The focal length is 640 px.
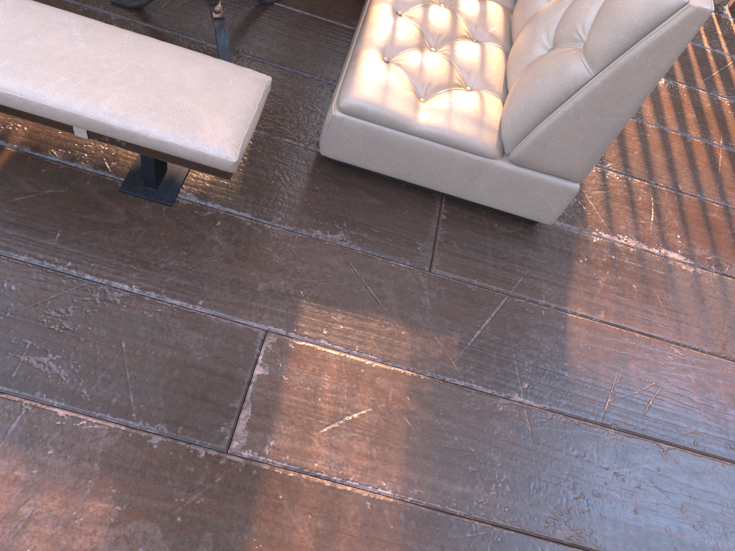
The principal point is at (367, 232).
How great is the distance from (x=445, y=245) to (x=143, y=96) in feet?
3.11

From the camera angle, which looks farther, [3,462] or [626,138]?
[626,138]

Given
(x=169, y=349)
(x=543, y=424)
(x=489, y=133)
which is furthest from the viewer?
(x=489, y=133)

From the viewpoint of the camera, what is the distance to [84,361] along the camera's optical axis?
1496 millimetres

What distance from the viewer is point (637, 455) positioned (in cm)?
168

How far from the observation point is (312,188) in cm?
193

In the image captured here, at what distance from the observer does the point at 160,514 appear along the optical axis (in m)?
1.35

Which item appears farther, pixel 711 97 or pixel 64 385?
pixel 711 97

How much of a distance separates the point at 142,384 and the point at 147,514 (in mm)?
289

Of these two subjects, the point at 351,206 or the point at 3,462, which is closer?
the point at 3,462

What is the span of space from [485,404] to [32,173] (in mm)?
1377

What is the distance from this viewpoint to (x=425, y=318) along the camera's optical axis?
5.80 ft

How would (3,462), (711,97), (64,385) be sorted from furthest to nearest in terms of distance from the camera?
(711,97) → (64,385) → (3,462)

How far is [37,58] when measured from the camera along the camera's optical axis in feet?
4.79

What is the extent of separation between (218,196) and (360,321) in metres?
0.55

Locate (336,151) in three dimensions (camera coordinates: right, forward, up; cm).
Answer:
(-9, 191, 25)

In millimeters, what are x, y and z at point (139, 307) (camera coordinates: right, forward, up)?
(-574, 1601, -188)

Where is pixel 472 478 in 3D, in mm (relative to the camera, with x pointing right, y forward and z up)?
(256, 1547, -598)

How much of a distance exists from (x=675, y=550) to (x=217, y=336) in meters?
1.25

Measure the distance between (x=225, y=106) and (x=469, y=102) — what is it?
0.71m

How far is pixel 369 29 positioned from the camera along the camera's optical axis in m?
1.94

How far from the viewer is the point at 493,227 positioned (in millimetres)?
2006

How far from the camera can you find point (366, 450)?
153 centimetres
